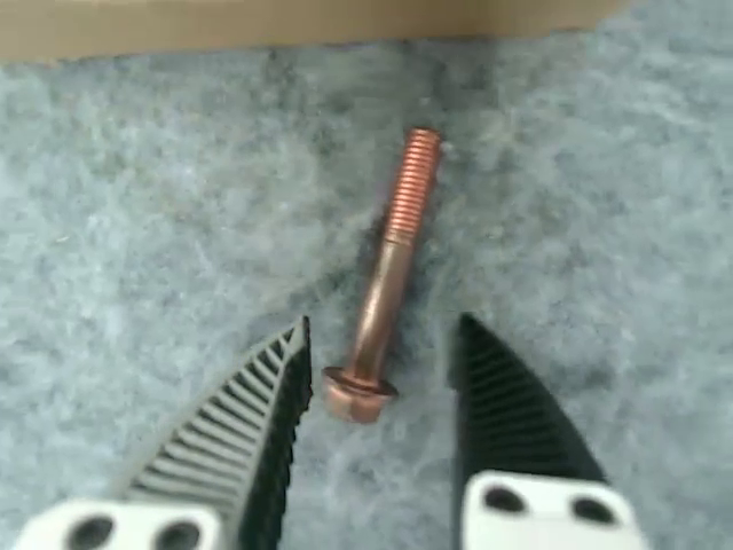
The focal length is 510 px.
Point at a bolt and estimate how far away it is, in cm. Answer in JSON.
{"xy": [383, 275], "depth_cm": 12.2}
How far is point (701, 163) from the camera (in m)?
0.12
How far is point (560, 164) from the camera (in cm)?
12.0
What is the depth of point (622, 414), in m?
0.13
